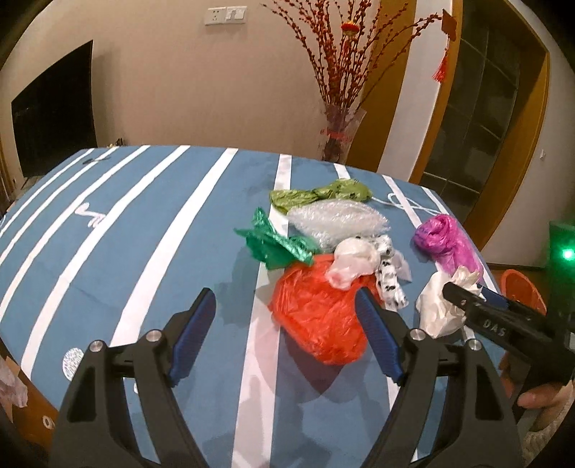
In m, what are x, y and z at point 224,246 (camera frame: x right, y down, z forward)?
(-0.073, 0.013, 0.257)

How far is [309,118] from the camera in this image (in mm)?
831

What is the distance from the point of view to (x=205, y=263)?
0.765 feet

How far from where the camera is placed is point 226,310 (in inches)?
7.71

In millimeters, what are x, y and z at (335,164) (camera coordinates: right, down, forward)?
(119, -172, 506)

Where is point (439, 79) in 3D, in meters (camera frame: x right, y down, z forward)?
(0.291, -0.296, 0.260)

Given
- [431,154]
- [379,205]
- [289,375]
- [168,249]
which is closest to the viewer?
[289,375]

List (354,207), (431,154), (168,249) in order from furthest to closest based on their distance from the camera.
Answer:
(431,154)
(354,207)
(168,249)

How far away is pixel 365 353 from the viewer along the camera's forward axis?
0.178 meters

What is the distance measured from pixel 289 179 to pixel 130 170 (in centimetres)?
34.8

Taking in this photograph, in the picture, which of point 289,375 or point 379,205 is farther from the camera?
point 379,205

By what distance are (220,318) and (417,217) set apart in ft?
1.300

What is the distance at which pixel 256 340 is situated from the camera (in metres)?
0.178

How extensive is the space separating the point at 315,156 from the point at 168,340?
0.968 meters

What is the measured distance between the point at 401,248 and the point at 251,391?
11.04 inches

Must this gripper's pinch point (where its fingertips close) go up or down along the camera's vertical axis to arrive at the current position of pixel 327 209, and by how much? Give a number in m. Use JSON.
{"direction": "up", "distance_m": 0.068}

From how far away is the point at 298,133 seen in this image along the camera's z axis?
0.875 m

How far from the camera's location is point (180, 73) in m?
0.673

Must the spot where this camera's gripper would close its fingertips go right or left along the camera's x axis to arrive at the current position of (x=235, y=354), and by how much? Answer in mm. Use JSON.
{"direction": "left", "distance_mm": 43}

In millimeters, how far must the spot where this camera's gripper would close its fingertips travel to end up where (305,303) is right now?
32

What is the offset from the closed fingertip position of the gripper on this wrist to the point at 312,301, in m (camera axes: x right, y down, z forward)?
(0.020, 0.013, 0.025)

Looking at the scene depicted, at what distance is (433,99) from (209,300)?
111.2 centimetres

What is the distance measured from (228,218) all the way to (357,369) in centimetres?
24.3

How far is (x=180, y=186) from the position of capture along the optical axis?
345 mm

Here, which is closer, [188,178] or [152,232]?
[152,232]

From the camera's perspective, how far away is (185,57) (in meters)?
0.625

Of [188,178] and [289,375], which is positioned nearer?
[289,375]
